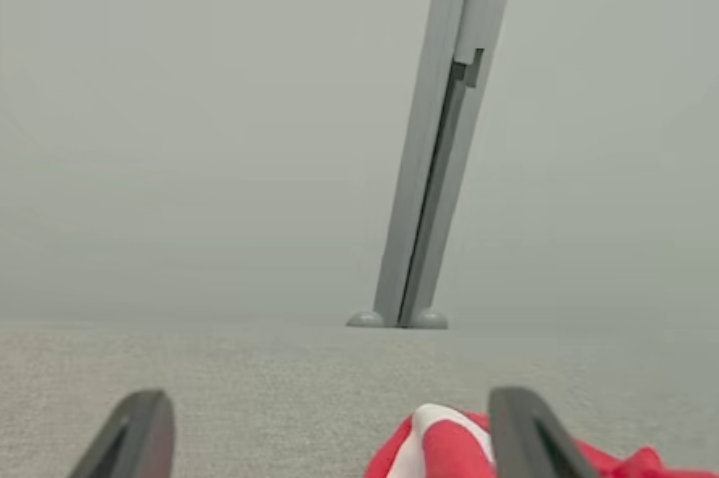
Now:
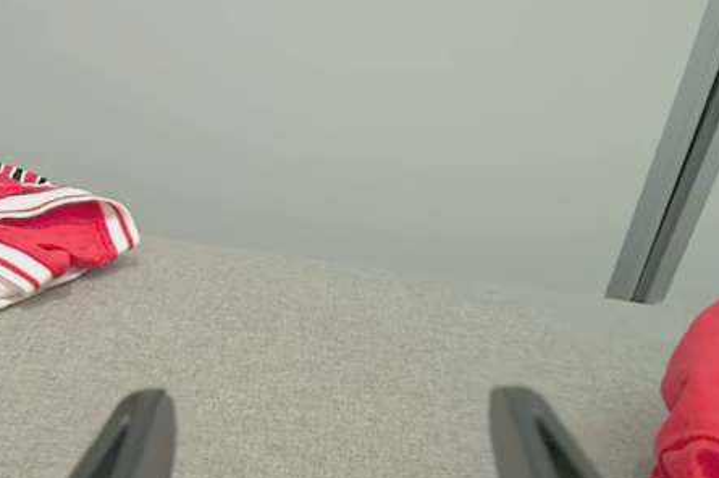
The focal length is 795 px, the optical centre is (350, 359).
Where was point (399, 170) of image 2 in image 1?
[142, 203]
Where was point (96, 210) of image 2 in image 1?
out of view
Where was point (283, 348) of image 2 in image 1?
out of view
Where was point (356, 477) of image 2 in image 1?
out of view
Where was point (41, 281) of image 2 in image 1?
out of view
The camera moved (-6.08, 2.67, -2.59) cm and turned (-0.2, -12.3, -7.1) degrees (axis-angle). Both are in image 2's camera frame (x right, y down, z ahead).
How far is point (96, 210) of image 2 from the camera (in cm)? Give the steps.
Same point in image 1: out of view, so can't triangulate
Depth ≈ 43.3 cm
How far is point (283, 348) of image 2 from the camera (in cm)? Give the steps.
Same point in image 1: out of view, so can't triangulate
Depth ≈ 36.7 cm
